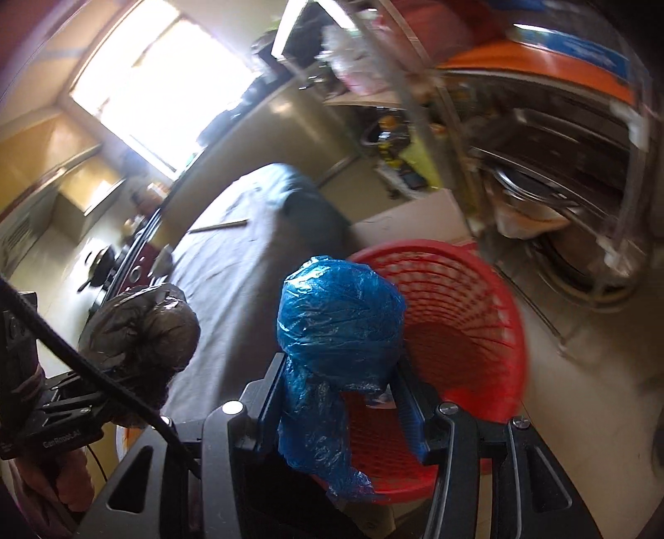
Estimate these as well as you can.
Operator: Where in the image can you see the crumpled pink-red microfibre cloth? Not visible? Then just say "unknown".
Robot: unknown
Operator: Point to a red basket, then give the depth in inches. Not visible? Then just say "unknown".
Robot: (x=469, y=315), 9.9 inches
